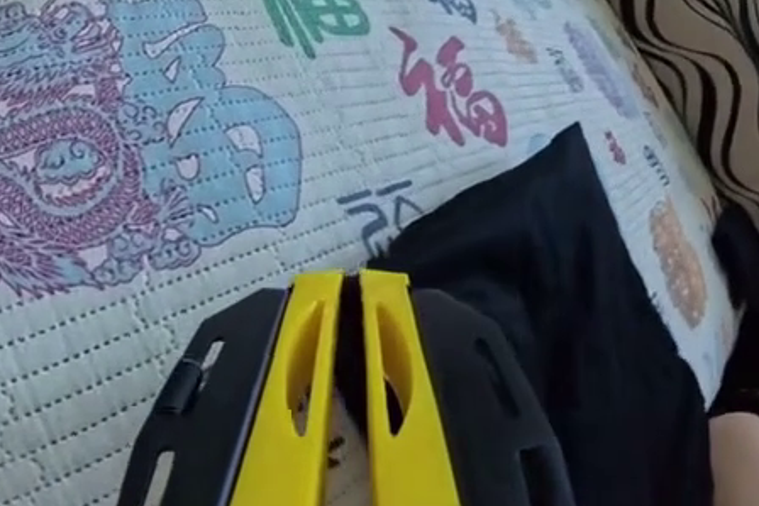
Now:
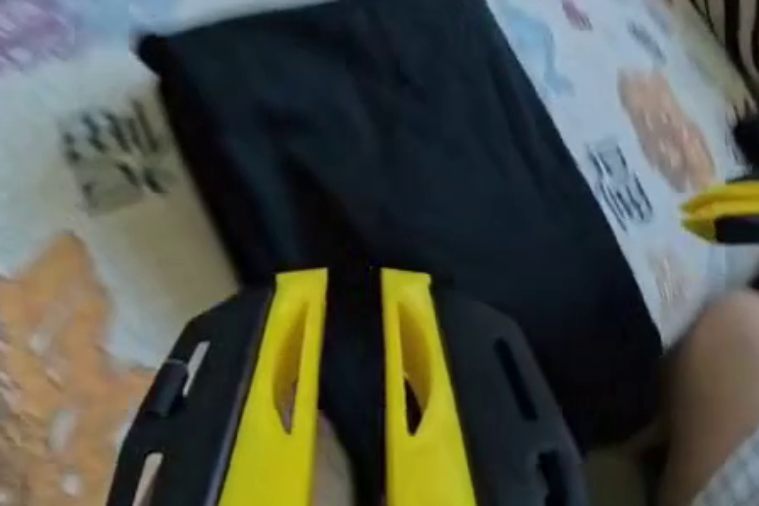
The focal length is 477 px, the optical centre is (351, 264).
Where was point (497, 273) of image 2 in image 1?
[639, 486]
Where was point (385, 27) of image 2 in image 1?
[565, 245]
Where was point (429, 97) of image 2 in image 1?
[596, 322]
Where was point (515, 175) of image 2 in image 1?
[644, 383]
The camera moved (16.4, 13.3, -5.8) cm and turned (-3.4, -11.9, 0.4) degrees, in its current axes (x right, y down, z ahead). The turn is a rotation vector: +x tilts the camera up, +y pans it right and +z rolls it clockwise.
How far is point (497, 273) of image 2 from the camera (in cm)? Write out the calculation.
Match in image 1: (639, 486)
Lens distortion: too large to triangulate
Estimated depth ≈ 29.6 cm
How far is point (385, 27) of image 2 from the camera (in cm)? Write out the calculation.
Match in image 1: (565, 245)
Lens distortion: too large to triangulate
Estimated depth ≈ 30.2 cm
